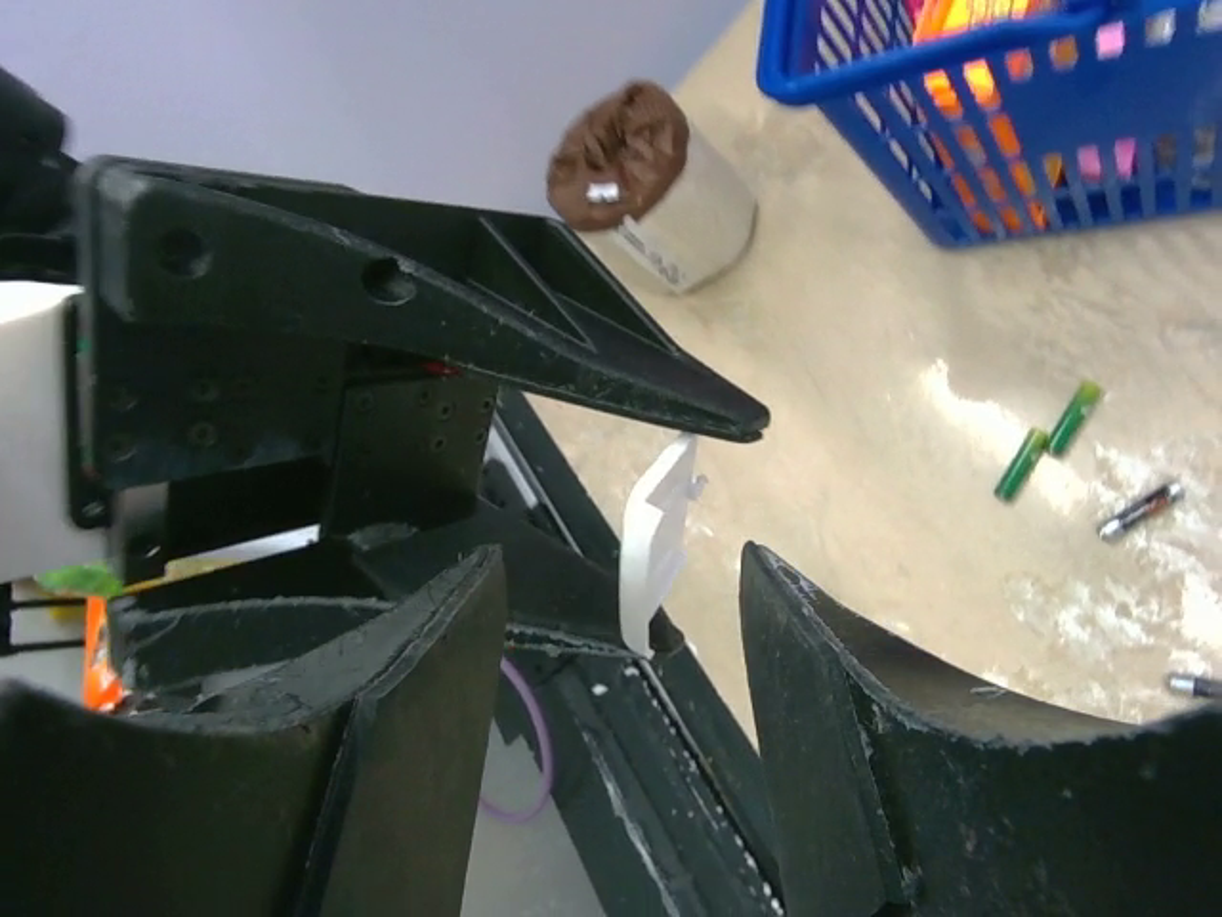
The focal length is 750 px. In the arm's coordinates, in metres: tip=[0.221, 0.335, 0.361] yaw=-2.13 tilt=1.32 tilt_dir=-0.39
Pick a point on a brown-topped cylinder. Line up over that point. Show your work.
Brown-topped cylinder: pixel (640, 182)
Where the gripper would land: (642, 569)
Gap right in the image ≈ -0.128 m
Gap up in the image ≈ 0.328 m
Image right, in the arm's axes = (cos(yaw), sin(yaw)) = (cos(-2.13), sin(-2.13)) = (-0.531, -0.848)
Image up, in the arm's axes = (-sin(yaw), cos(yaw)) = (0.848, -0.531)
Move = gap right * image right + gap up * image up = -0.128 * (-0.531, -0.848) + 0.328 * (0.848, -0.531) = (0.346, -0.066) m
Target = tip + move = (0.221, 0.335) + (0.346, -0.066) = (0.567, 0.269) m
Distance to move = sqrt(0.346^2 + (-0.066)^2) = 0.352 m
Lined up already (within 0.02 m)? 0.352 >= 0.02, so no
